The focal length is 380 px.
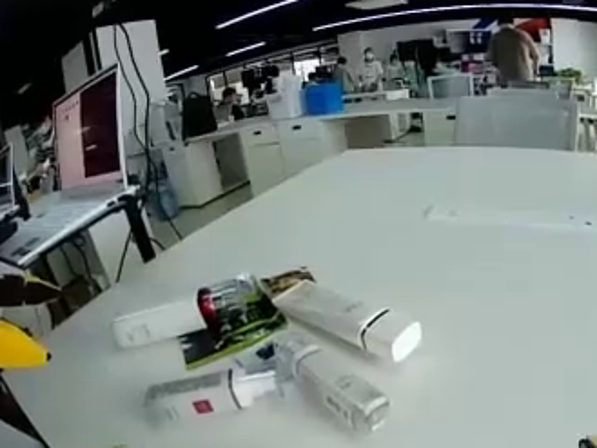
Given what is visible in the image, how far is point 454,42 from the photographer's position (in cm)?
434.4

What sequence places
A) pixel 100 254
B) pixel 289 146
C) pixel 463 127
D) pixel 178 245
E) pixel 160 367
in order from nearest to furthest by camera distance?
pixel 160 367 → pixel 178 245 → pixel 463 127 → pixel 100 254 → pixel 289 146

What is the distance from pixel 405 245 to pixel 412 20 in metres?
5.723

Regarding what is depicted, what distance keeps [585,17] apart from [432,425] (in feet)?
20.645

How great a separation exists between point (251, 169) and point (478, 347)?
3066 millimetres

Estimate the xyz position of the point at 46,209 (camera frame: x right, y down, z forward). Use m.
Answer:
(-0.601, -0.057, 0.764)

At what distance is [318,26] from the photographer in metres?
5.280

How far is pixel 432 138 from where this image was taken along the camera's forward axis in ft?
7.496

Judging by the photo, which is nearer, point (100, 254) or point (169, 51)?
point (100, 254)

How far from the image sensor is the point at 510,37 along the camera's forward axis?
3.244m

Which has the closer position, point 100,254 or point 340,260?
point 340,260

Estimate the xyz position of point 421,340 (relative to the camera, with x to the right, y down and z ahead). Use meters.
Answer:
(0.110, 0.104, 0.320)

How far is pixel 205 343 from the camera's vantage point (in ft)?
1.279

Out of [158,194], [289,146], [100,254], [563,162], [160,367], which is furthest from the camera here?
[158,194]

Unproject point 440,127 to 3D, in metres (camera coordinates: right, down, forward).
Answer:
(0.863, -0.628, 2.239)

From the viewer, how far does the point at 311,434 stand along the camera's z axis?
0.249 metres

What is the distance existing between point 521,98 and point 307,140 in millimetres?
1895

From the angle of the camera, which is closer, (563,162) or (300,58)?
(563,162)

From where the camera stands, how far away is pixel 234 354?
363 mm

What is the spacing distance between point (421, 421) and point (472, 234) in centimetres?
33.5

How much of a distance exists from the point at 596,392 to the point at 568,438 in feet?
0.175

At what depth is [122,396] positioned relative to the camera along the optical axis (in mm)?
332

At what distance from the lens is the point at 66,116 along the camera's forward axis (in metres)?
0.742
